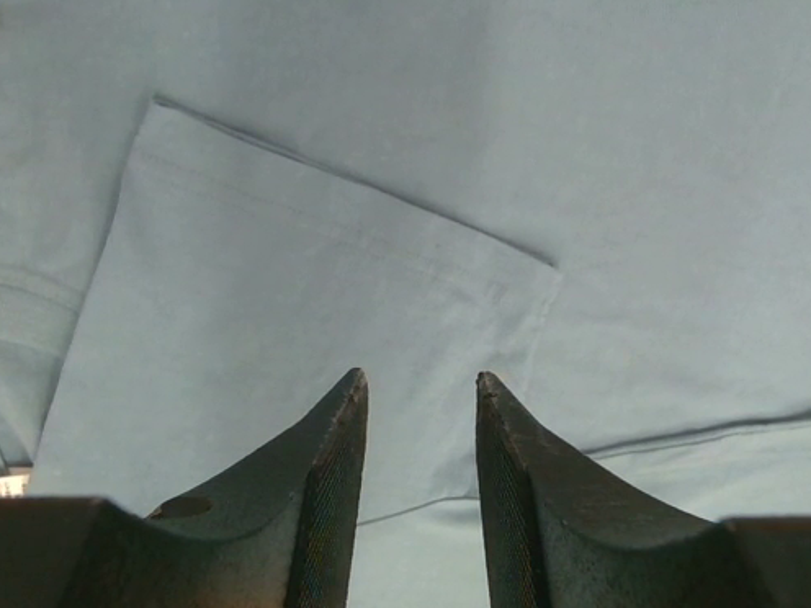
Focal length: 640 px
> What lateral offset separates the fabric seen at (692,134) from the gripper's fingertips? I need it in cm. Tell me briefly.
Looks like 12.6 cm to the right.
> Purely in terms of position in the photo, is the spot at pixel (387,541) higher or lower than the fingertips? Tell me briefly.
In the photo, the spot at pixel (387,541) appears lower than the fingertips.
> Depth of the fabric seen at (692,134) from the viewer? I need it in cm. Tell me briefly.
Estimated at 29.7 cm.
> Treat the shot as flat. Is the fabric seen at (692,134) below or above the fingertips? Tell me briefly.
In the shot, the fabric seen at (692,134) is above the fingertips.
